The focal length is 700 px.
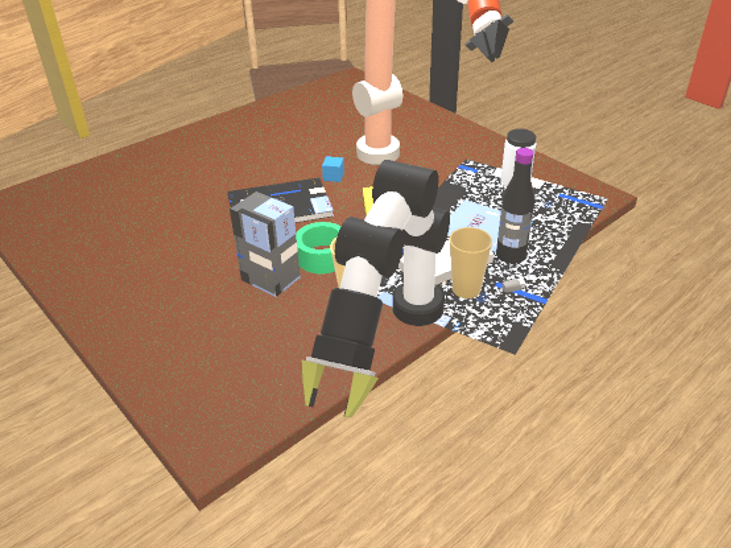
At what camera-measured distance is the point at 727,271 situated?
2559 millimetres

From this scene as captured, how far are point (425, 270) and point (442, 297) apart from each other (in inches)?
3.39

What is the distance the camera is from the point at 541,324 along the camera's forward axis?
2364 mm

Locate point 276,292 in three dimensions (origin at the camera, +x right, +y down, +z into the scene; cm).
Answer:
(-16.1, 3.3, 127.5)

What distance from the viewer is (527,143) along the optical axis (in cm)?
146.4

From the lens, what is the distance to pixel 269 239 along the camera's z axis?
119.9 cm

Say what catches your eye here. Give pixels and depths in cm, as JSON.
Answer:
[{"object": "bottle", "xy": [516, 211], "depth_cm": 126.4}, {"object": "cube", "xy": [333, 169], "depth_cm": 156.4}, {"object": "cup", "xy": [469, 263], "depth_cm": 120.2}]

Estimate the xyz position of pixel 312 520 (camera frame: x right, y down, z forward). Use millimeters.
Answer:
(-136, 633, 1828)

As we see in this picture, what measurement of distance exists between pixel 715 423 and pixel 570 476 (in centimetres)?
50.0

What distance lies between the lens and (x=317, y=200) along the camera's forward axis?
1500 millimetres

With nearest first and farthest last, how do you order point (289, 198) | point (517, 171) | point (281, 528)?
1. point (517, 171)
2. point (289, 198)
3. point (281, 528)

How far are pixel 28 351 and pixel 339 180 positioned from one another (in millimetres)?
1352

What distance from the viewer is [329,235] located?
4.530ft

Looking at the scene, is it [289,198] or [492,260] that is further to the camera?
[289,198]

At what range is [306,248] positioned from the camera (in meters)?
1.312

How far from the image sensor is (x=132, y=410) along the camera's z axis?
108.8 cm

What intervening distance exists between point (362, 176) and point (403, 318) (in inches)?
19.64

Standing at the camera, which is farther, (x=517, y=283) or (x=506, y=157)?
(x=506, y=157)
